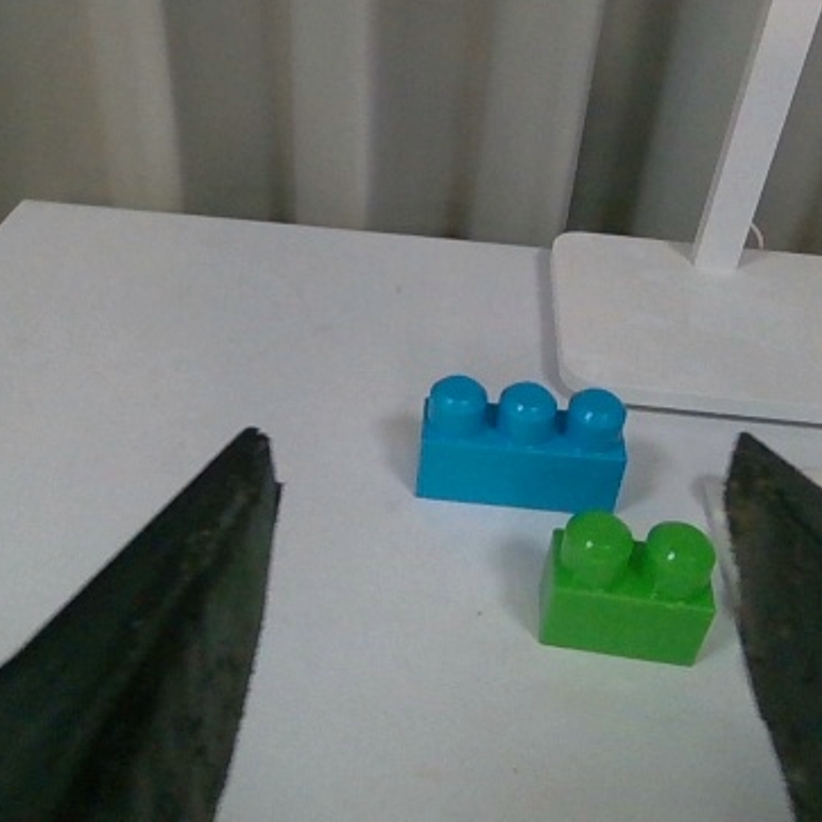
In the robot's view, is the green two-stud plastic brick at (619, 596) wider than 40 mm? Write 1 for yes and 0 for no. 1
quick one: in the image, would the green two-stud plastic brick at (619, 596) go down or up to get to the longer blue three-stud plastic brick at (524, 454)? up
